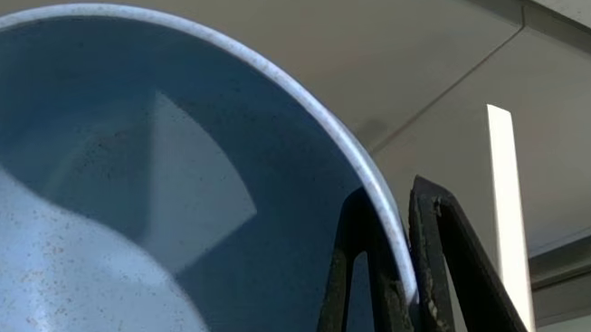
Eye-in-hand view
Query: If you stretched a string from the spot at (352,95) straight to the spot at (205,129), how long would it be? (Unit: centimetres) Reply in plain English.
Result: Looks like 28.5 cm.
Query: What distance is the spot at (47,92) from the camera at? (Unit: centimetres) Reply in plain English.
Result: 16.6 cm.
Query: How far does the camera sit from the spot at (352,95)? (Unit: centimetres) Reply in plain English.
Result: Somewhere near 44.5 cm.
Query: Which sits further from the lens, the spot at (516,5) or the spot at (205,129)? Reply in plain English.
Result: It would be the spot at (516,5).
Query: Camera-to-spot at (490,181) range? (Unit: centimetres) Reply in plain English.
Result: 27.5 cm, roughly.
